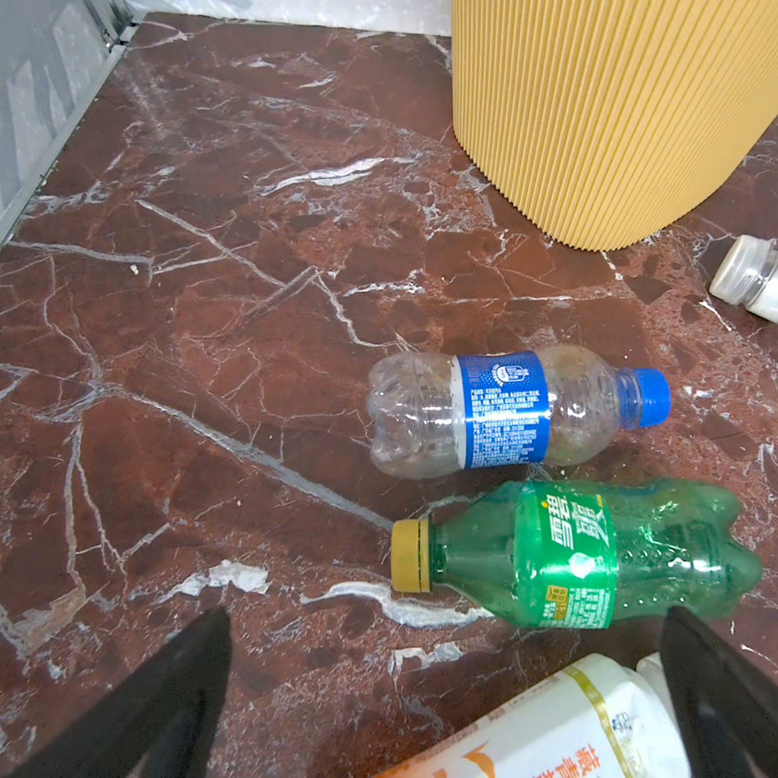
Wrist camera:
End to end, the green bottle spans about 15.6 cm.
The yellow ribbed bin at x=616, y=101 and the green bottle at x=582, y=555 are 20.9 cm apart.
Between the green bottle and the yellow ribbed bin, the one that comes first in depth is the green bottle.
